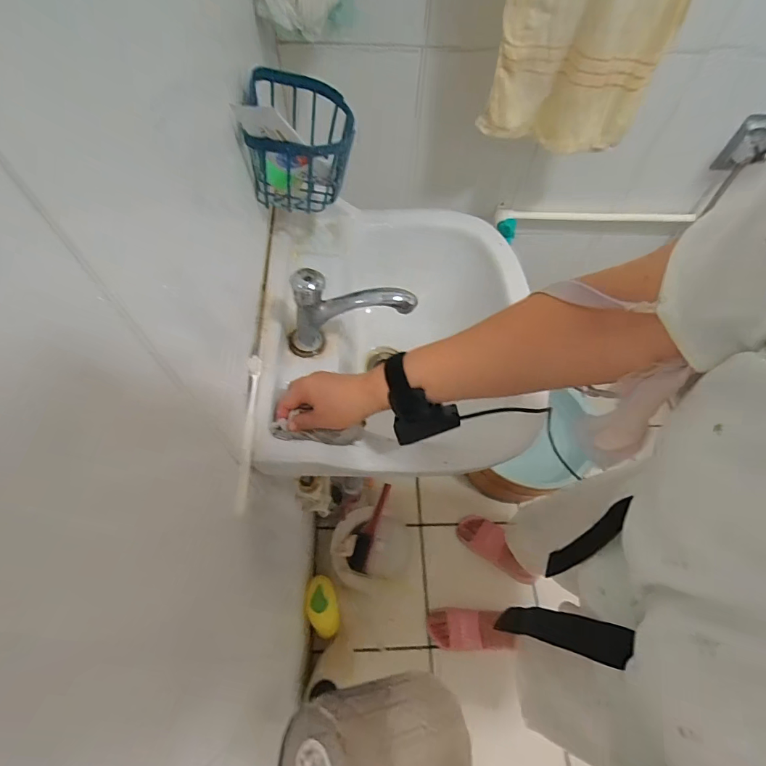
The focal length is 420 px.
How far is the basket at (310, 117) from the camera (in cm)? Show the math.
Endpoints: (295, 73), (295, 211)
Actual size ≈ 18.0 cm
Size in the image = 211 − 73 = 138 px
Distance from the camera = focal length × actual size ÷ size in the image = 420 × 18.0 ÷ 138 = 54.8 cm
